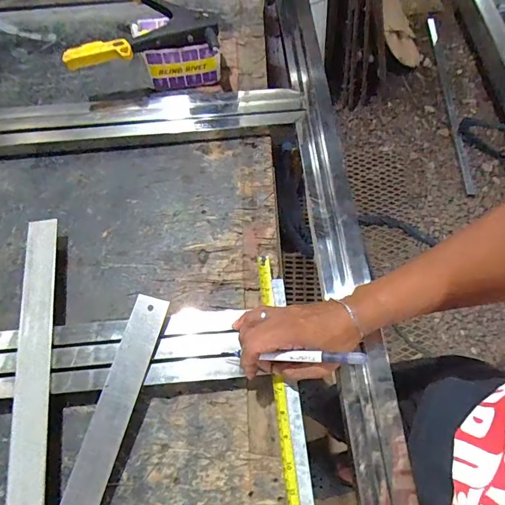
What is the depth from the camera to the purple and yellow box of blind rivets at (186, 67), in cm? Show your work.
Edges: (148, 71), (220, 63)
True size parallel to the image plane ≈ 12.8 cm
Apparent size = √((220 − 148)² + (71 − 63)²) = 72 px
Focal length ≈ 400 px
Distance from the camera = focal length × true size / apparent size = 400 × 12.8 / 72 = 71.1 cm
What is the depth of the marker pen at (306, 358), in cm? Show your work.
Edges: (259, 356), (366, 358)
True size parallel to the image plane ≈ 11.6 cm
Apparent size = √((366 − 259)² + (358 − 356)²) = 107 px
Distance from the camera = focal length × true size / apparent size = 400 × 11.6 / 107 = 43.4 cm
